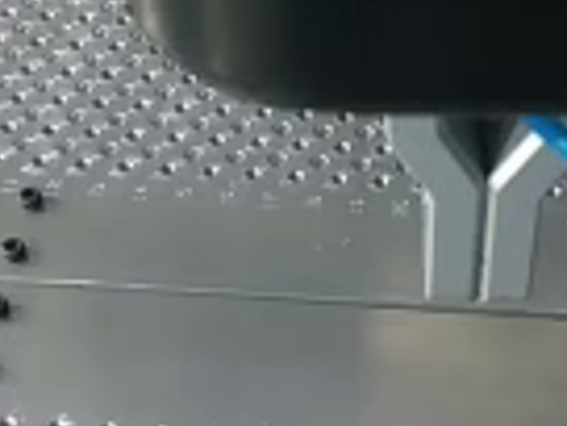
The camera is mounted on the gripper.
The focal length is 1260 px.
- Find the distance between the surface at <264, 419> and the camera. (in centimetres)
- 50.7 cm
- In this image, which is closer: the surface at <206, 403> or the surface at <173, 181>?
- The surface at <206, 403>
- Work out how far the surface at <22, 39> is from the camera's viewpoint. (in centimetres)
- 65.7 cm
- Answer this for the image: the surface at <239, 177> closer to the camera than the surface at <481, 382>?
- No
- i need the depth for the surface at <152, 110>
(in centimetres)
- 62.1 cm
